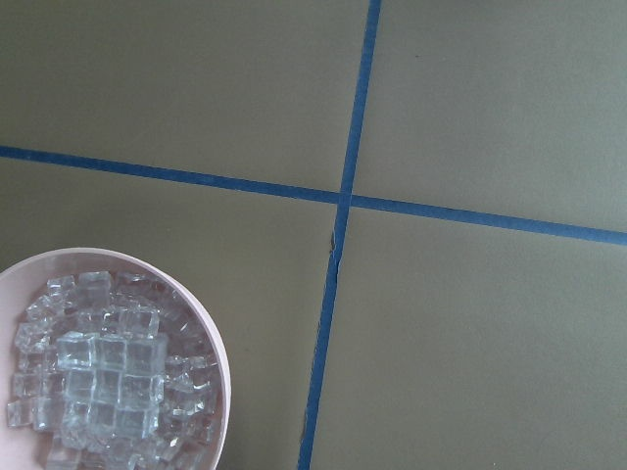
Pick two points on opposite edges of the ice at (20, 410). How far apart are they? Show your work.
Physical size ≈ 1.9 cm
Edges: (20, 399), (20, 425)
Size in pixels = 425 - 399 = 26 px
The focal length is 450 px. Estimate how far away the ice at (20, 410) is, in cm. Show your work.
Distance from the camera = focal length × physical size / size in pixels = 450 × 1.9 / 26 = 32.9 cm
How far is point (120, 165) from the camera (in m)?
0.41
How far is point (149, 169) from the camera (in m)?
0.41
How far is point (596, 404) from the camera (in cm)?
36.5
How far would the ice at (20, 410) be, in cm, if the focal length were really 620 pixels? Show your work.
Distance from the camera = focal length × physical size / size in pixels = 620 × 1.9 / 26 = 45.3 cm
